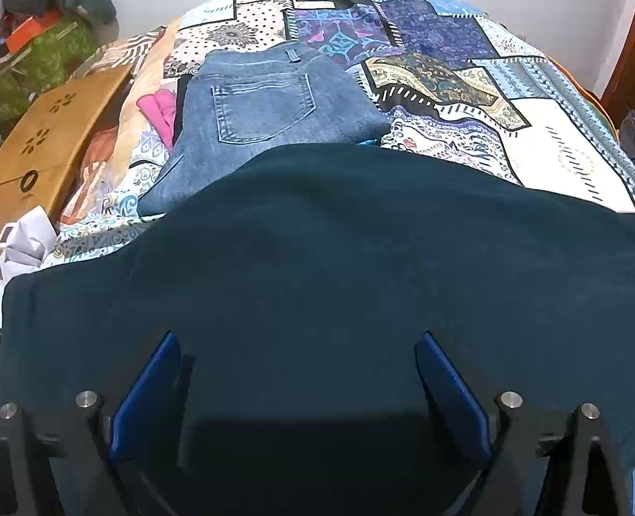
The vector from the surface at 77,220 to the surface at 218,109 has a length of 279 mm.
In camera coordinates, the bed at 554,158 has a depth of 285 mm.
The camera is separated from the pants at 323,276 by 146 mm.
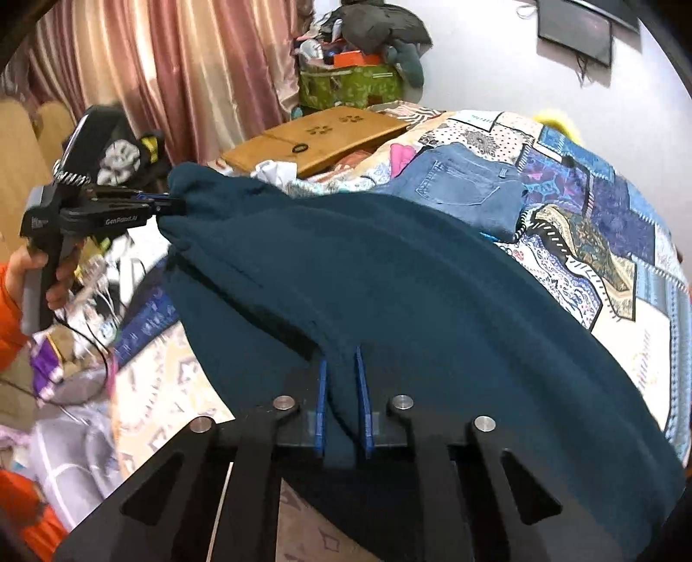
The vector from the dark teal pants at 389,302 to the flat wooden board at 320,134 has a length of 688 mm.
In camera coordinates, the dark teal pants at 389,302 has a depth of 147 mm.
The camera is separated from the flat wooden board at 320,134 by 669 mm.
